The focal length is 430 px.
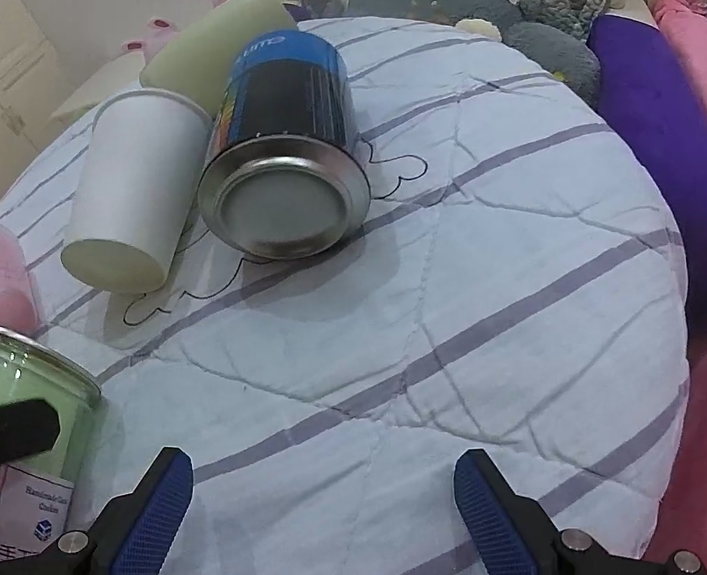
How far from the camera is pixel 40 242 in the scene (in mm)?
254

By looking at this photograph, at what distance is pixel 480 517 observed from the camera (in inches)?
3.56

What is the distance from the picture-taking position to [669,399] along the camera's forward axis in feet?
0.383

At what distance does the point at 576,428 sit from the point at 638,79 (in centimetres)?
57.5

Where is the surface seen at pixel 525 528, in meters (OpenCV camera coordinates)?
(0.037, 0.048, 0.074)

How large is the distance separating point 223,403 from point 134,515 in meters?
0.073

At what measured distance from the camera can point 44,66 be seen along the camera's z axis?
1.401m

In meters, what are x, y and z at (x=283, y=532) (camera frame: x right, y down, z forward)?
(-0.021, 0.074, 0.115)

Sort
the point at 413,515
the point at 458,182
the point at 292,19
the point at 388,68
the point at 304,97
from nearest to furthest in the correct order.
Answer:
the point at 413,515
the point at 304,97
the point at 458,182
the point at 292,19
the point at 388,68

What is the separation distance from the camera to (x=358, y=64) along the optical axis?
0.269m

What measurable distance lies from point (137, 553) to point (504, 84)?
0.270m

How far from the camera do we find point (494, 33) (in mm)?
614

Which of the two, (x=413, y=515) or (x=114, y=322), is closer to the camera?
(x=413, y=515)

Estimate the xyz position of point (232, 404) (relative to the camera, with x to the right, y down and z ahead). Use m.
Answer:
(-0.043, 0.041, 0.145)

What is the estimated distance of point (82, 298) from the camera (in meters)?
0.205

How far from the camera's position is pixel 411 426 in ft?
0.418

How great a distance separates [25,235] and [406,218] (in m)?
0.296

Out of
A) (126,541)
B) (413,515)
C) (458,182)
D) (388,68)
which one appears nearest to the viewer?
(126,541)

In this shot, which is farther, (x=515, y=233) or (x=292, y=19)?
(x=292, y=19)

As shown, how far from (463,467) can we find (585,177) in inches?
5.50

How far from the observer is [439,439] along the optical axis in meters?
0.123

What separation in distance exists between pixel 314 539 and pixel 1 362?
0.418 ft

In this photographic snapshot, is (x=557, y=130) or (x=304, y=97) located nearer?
(x=304, y=97)
